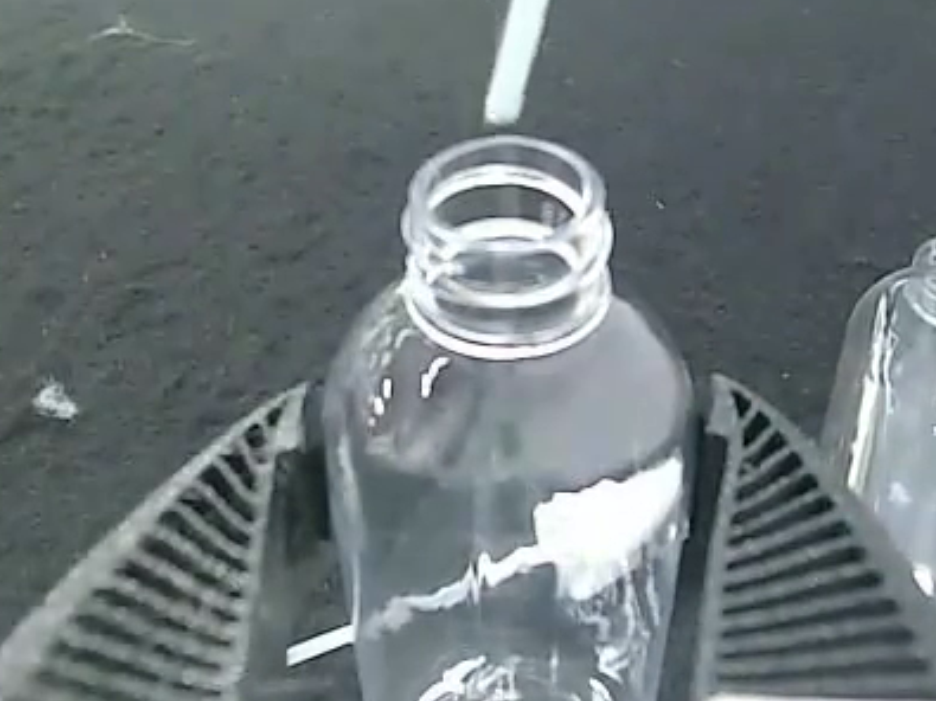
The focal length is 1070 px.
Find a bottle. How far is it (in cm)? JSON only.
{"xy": [508, 401], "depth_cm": 11.2}
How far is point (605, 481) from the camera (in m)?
0.11
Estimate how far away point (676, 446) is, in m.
0.12
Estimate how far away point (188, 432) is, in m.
0.28
